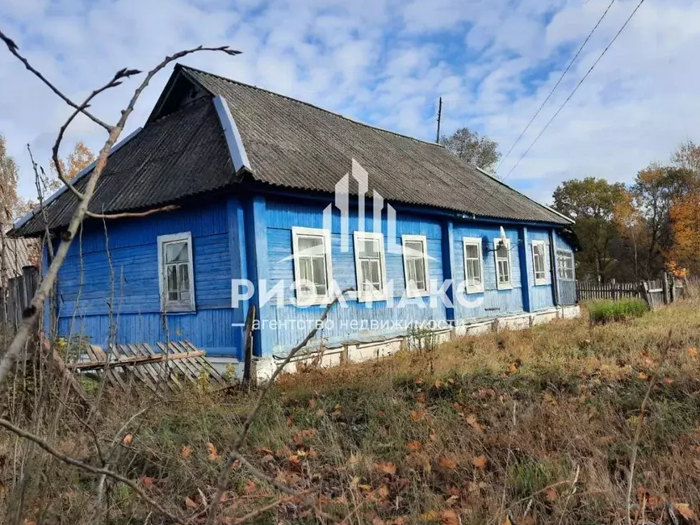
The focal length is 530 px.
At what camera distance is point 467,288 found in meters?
13.0

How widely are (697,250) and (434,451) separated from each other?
32553mm

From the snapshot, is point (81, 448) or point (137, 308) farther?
point (137, 308)

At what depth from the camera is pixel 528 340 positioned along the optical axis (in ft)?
31.7

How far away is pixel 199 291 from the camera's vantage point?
29.6ft

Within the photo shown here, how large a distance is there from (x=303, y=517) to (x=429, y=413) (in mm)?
2068

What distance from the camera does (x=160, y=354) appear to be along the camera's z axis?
8.08 m

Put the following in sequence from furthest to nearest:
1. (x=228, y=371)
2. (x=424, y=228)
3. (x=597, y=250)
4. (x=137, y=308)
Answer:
(x=597, y=250) > (x=424, y=228) > (x=137, y=308) > (x=228, y=371)

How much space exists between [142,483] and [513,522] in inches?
103

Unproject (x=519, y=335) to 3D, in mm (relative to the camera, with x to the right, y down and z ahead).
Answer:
(3387, 1456, 10546)

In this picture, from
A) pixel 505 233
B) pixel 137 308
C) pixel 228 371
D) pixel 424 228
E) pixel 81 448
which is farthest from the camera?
pixel 505 233

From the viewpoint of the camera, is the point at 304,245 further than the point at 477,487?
Yes

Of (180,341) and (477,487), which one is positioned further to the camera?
(180,341)

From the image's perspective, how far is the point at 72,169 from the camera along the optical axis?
26.4 m

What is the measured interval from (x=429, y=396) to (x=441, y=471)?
2.20m

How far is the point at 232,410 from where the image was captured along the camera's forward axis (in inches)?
240

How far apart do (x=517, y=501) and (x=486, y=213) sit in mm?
10668

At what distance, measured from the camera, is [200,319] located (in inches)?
354

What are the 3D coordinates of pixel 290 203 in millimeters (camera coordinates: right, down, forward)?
(-1030, -1027, 9142)

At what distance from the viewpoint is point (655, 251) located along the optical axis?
33121 millimetres

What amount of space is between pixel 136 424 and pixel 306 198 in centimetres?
507

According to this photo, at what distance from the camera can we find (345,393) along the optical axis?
20.9 ft

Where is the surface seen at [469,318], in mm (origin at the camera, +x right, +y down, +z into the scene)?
(2910, 1362, 12864)
